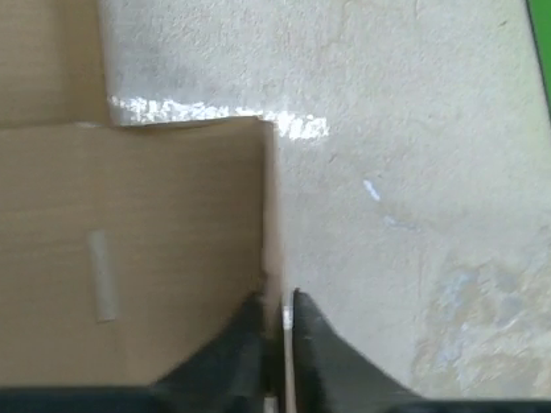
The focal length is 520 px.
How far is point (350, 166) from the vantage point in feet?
0.606

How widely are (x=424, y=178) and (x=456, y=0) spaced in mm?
65

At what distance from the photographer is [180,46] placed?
16.0cm

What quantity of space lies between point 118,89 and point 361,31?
0.083 metres

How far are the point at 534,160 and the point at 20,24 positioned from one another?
192 millimetres

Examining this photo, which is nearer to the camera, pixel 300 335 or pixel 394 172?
pixel 300 335

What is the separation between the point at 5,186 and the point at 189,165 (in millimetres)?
52

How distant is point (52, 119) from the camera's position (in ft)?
0.488

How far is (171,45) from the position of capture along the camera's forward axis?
159 mm

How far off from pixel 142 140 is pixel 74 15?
3.8 cm

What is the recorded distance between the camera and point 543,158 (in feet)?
0.707

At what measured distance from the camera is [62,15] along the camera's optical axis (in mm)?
147

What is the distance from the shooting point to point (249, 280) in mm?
172

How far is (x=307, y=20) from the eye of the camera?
172mm

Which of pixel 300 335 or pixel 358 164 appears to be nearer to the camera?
pixel 300 335

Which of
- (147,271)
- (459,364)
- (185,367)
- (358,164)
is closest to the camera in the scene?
(185,367)

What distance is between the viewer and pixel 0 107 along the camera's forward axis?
14.4 centimetres

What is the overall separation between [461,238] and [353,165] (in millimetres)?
58

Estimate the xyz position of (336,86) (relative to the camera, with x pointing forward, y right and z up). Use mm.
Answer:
(179, 21, 41)

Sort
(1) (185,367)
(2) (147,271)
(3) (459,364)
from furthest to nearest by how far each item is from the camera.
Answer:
(3) (459,364)
(2) (147,271)
(1) (185,367)

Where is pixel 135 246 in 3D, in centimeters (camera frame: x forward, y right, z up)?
(15.9, -4.3, -1.2)

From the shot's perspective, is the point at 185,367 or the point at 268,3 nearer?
the point at 185,367

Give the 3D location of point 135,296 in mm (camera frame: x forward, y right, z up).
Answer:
(161, -44, -28)
